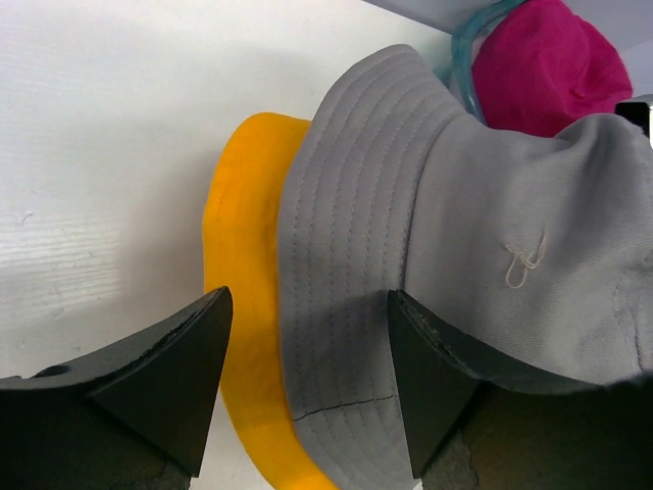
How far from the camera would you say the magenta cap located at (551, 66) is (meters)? 0.384 m.
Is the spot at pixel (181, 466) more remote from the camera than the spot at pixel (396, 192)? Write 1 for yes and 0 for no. 0
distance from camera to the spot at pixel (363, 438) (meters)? 0.155 m.
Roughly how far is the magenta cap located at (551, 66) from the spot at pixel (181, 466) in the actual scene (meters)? 0.448 m.
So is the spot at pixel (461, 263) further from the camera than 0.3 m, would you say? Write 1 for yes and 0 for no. 0
